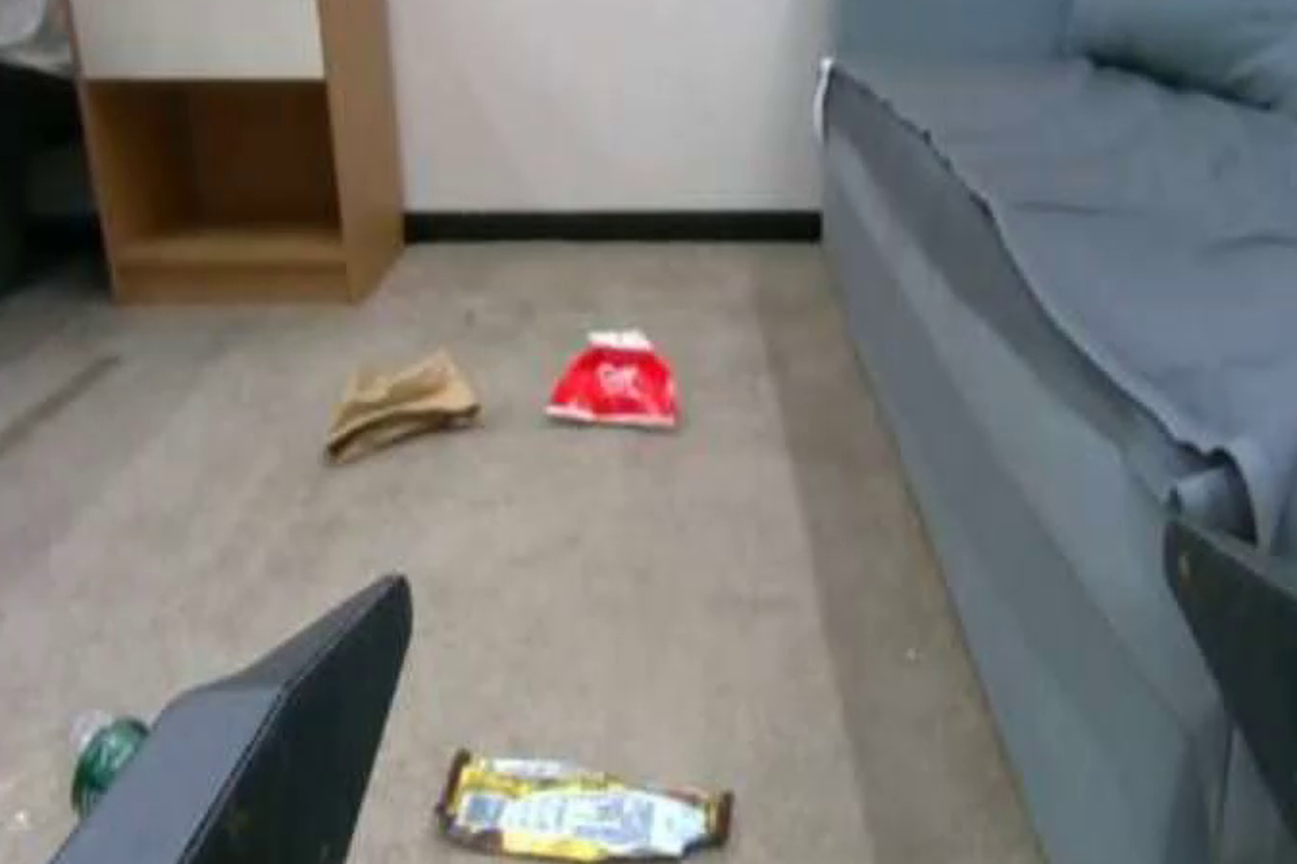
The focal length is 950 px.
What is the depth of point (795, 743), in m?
0.738
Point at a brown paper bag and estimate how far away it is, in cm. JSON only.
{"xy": [403, 401], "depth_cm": 114.7}
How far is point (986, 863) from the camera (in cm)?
64.4
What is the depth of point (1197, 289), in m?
0.535
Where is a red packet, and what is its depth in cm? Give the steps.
Location: (616, 376)
Opposite edges: (563, 373), (674, 381)
Span in the image = √((674 − 563)² + (381 − 373)²) = 111 px
Physical span ≈ 14.4 cm
Distance from the camera = focal length × physical span / span in the image = 950 × 14.4 / 111 = 123.2 cm
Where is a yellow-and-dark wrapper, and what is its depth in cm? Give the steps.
Location: (584, 809)
Opposite edges: (442, 798), (729, 832)
Span in the image = √((729 − 442)² + (832 − 798)²) = 289 px
Physical span ≈ 20.8 cm
Distance from the camera = focal length × physical span / span in the image = 950 × 20.8 / 289 = 68.4 cm
